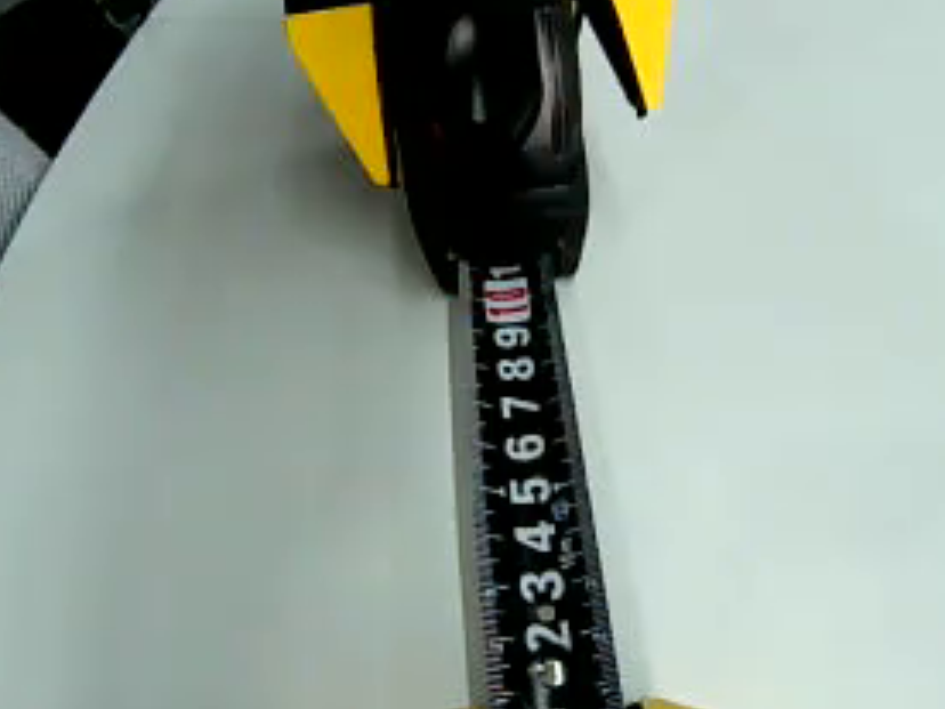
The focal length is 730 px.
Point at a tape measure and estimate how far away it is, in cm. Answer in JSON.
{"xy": [549, 686], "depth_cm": 11.7}
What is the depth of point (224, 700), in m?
0.125
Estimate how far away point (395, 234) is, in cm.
19.6
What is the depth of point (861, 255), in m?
0.184
